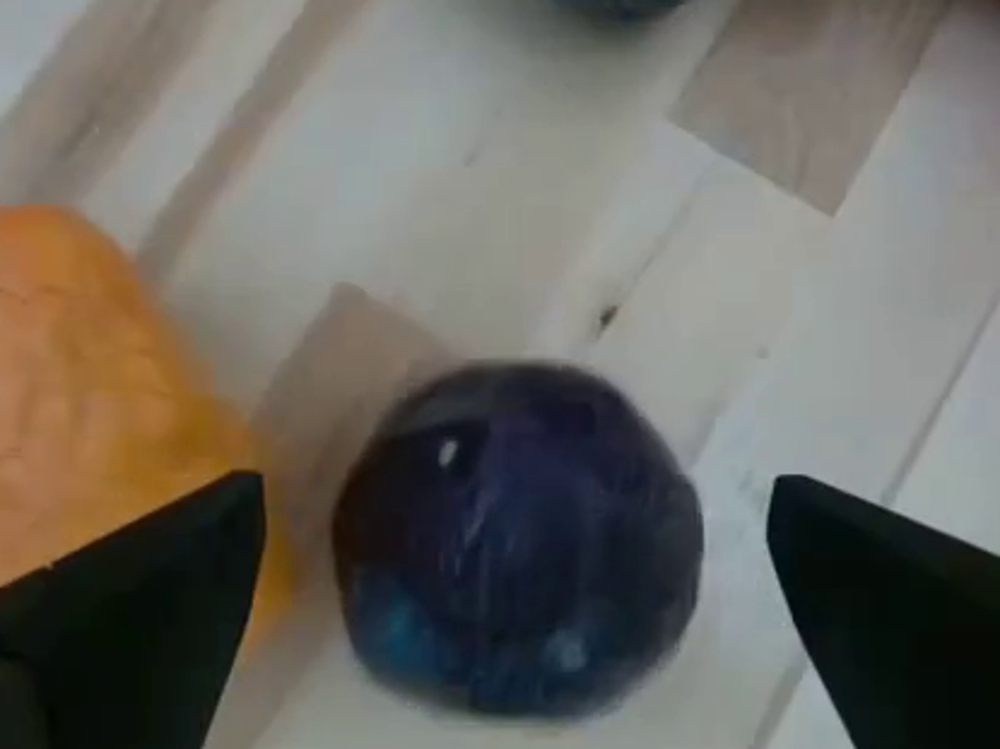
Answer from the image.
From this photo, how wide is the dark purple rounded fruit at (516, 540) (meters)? approx. 0.062 m
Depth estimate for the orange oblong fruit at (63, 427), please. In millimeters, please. approx. 120 mm
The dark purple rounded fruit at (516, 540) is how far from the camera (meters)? approx. 0.116 m
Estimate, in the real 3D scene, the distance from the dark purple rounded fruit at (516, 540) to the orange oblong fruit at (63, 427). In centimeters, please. approx. 7.1 cm
